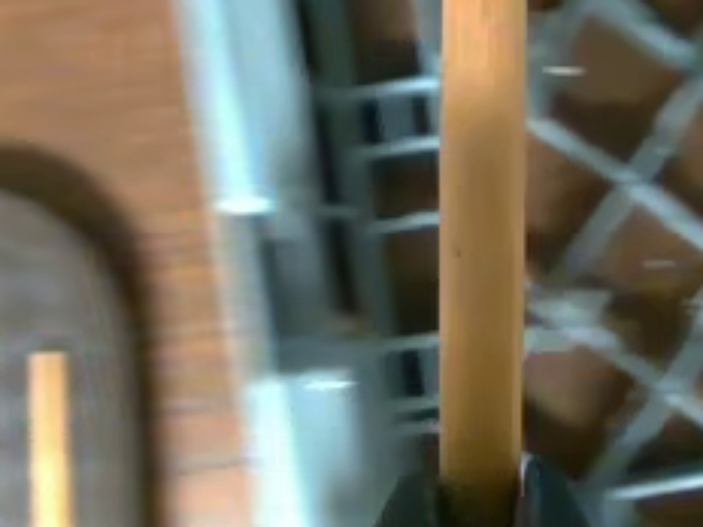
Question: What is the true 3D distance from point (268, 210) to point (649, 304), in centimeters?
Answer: 13 cm

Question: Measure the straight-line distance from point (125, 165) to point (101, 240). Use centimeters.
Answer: 2 cm

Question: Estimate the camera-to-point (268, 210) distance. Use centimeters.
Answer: 18 cm

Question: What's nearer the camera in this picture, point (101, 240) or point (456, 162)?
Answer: Point (456, 162)

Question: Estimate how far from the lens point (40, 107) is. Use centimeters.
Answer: 29 cm

